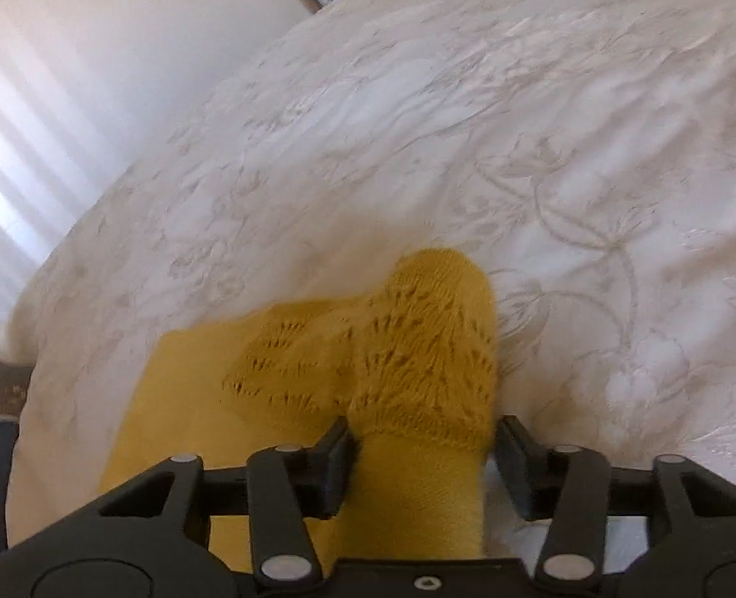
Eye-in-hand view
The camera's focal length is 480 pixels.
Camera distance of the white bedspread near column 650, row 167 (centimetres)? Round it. 17cm.
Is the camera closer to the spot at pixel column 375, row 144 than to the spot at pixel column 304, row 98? Yes.
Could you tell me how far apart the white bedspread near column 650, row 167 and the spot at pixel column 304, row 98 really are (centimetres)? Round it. 42cm.
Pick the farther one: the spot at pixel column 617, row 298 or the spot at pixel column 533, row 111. The spot at pixel column 533, row 111.
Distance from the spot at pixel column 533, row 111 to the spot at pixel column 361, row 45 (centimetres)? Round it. 38cm.
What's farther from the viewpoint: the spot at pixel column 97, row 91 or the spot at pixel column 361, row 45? The spot at pixel column 97, row 91.
